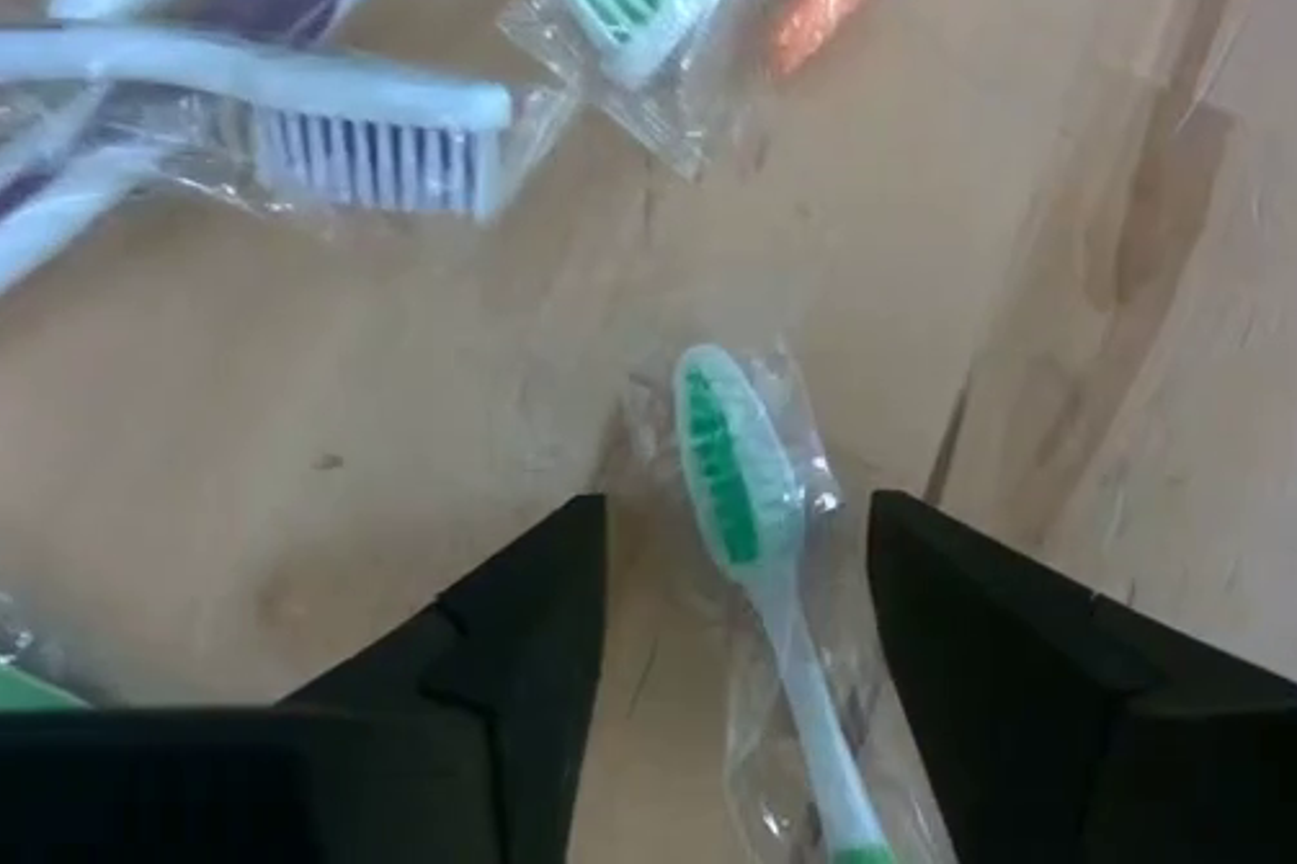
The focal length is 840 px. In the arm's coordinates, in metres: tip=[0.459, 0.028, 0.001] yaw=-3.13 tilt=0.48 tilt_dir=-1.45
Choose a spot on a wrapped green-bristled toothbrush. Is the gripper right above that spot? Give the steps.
Wrapped green-bristled toothbrush: pixel (731, 468)
Going straight down, the gripper lands at: (754, 538)
Offset right in the image ≈ -0.003 m
Offset up in the image ≈ 0.009 m
Image right, in the arm's axes = (cos(yaw), sin(yaw)) = (cos(-3.13), sin(-3.13)) = (-1.000, -0.012)
Image up, in the arm's axes = (-sin(yaw), cos(yaw)) = (0.012, -1.000)
Move = offset right · image right + offset up · image up = -0.003 · (-1.000, -0.012) + 0.009 · (0.012, -1.000) = (0.003, -0.009) m
Goal = tip + move = (0.459, 0.028) + (0.003, -0.009) = (0.462, 0.019) m
Length of the move = √(0.003² + (-0.009)²) = 0.009 m
Lined up (within 0.02 m)? 0.009 < 0.02, so yes
